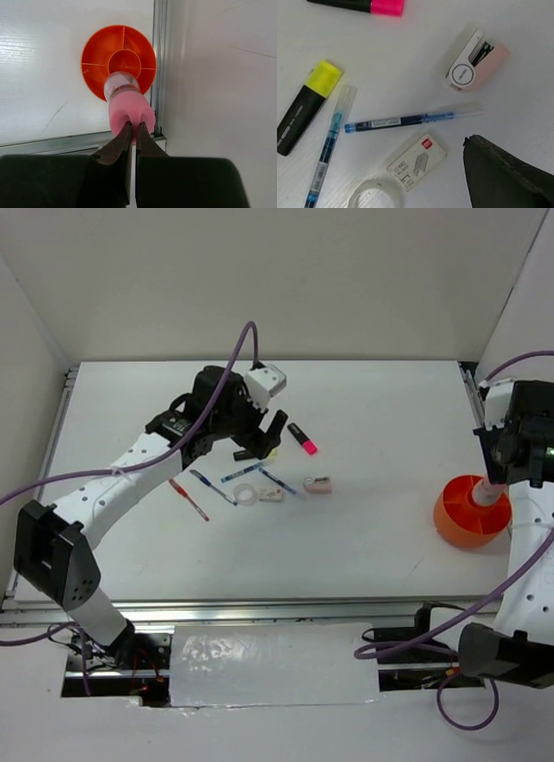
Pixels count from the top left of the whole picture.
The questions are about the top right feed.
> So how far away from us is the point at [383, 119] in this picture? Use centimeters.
36.5
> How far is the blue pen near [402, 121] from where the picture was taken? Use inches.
14.3
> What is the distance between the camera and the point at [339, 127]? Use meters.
0.364
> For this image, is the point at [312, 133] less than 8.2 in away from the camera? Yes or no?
No
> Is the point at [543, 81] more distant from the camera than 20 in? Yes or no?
No
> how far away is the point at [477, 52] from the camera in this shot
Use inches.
14.3
